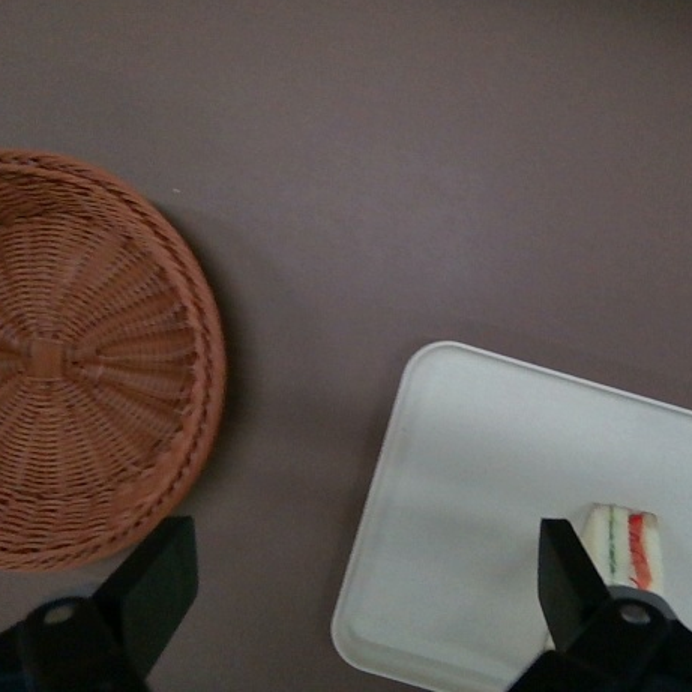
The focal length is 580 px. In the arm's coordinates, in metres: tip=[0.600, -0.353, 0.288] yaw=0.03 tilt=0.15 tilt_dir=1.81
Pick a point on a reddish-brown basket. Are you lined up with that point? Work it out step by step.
Reddish-brown basket: pixel (51, 362)
Going straight down, the gripper lands at: (409, 400)
Gap right in the picture ~ -0.271 m
Gap up in the picture ~ 0.032 m
Picture right, in the arm's axes = (cos(yaw), sin(yaw)) = (cos(0.03), sin(0.03)) = (1.000, 0.030)
Picture up, in the arm's axes = (-sin(yaw), cos(yaw)) = (-0.030, 1.000)
Move = gap right * picture right + gap up * picture up = -0.271 * (1.000, 0.030) + 0.032 * (-0.030, 1.000) = (-0.272, 0.024) m
Target = tip + move = (0.600, -0.353) + (-0.272, 0.024) = (0.328, -0.329) m
Length of the move = sqrt((-0.272)**2 + 0.024**2) = 0.273 m
Lined up (within 0.02 m)? 0.273 >= 0.02, so no
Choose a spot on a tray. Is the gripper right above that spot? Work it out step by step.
Tray: pixel (487, 469)
Going straight down, the gripper lands at: (409, 400)
Gap right in the picture ~ 0.058 m
Gap up in the picture ~ -0.053 m
Picture right, in the arm's axes = (cos(yaw), sin(yaw)) = (cos(0.03), sin(0.03)) = (1.000, 0.030)
Picture up, in the arm's axes = (-sin(yaw), cos(yaw)) = (-0.030, 1.000)
Move = gap right * picture right + gap up * picture up = 0.058 * (1.000, 0.030) + (-0.053) * (-0.030, 1.000) = (0.060, -0.051) m
Target = tip + move = (0.600, -0.353) + (0.060, -0.051) = (0.660, -0.404) m
Length of the move = sqrt(0.060**2 + (-0.051)**2) = 0.079 m
Lined up (within 0.02 m)? 0.079 >= 0.02, so no
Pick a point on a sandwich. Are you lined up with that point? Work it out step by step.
Sandwich: pixel (631, 544)
Going straight down, the gripper lands at: (409, 400)
Gap right in the picture ~ 0.163 m
Gap up in the picture ~ -0.105 m
Picture right, in the arm's axes = (cos(yaw), sin(yaw)) = (cos(0.03), sin(0.03)) = (1.000, 0.030)
Picture up, in the arm's axes = (-sin(yaw), cos(yaw)) = (-0.030, 1.000)
Move = gap right * picture right + gap up * picture up = 0.163 * (1.000, 0.030) + (-0.105) * (-0.030, 1.000) = (0.166, -0.100) m
Target = tip + move = (0.600, -0.353) + (0.166, -0.100) = (0.766, -0.453) m
Length of the move = sqrt(0.166**2 + (-0.100)**2) = 0.194 m
Lined up (within 0.02 m)? 0.194 >= 0.02, so no
